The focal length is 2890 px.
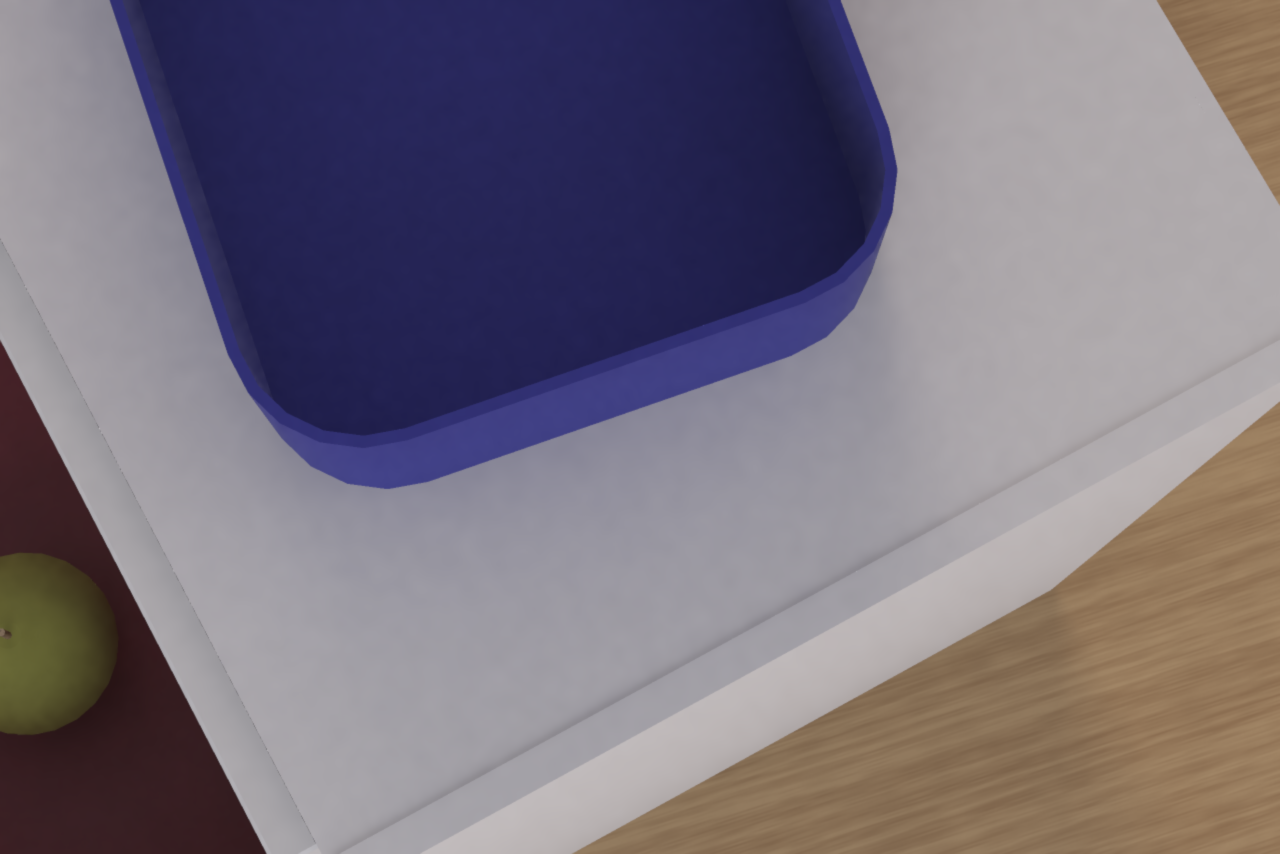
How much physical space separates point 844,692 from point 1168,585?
0.594 feet

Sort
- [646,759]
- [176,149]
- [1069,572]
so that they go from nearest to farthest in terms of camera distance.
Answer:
1. [176,149]
2. [646,759]
3. [1069,572]

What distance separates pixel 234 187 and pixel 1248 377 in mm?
241

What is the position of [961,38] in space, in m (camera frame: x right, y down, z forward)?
(0.076, -0.092, 0.686)

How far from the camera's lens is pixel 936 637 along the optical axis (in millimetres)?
1015

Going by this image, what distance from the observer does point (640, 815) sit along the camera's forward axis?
1142 mm

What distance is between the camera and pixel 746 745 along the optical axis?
1038 mm

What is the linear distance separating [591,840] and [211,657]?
0.468 m

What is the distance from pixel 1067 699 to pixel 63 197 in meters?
0.587

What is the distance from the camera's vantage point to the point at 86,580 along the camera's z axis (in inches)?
37.49

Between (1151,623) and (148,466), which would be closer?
(148,466)

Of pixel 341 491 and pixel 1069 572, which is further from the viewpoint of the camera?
pixel 1069 572

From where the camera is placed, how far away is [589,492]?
667 millimetres

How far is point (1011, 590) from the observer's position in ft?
3.193

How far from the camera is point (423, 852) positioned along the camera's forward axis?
65.5 centimetres

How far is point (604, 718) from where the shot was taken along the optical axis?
2.159ft

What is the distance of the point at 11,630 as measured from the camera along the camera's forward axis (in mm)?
929

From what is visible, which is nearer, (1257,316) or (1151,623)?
(1257,316)

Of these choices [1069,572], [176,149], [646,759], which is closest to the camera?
[176,149]

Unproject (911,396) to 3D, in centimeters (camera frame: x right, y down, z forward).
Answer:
(6.3, -0.7, 67.1)

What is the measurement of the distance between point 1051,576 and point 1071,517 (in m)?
0.294

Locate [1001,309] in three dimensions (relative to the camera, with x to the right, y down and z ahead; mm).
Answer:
(84, -27, 675)

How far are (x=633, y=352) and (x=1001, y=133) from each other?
0.402ft
